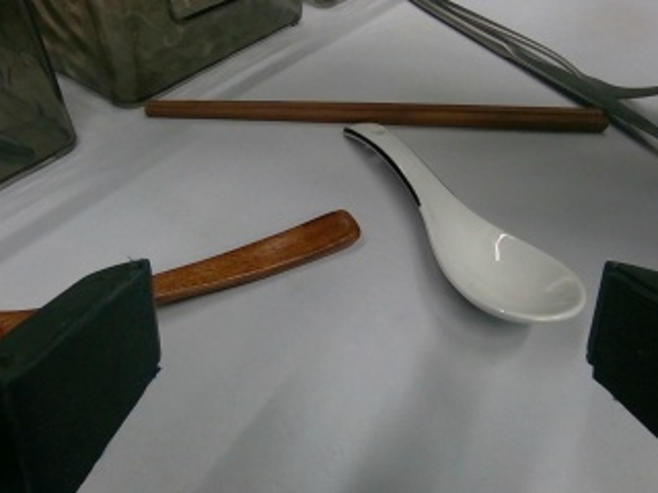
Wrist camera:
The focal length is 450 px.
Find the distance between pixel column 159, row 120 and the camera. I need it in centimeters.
About 21.2 cm.
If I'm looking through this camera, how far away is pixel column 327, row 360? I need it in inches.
About 5.6 in.
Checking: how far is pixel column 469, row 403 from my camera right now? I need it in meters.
About 0.138 m.
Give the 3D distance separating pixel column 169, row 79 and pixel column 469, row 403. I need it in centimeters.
About 20.1 cm.
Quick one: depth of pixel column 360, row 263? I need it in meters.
About 0.169 m.
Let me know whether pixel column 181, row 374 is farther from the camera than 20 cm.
No.
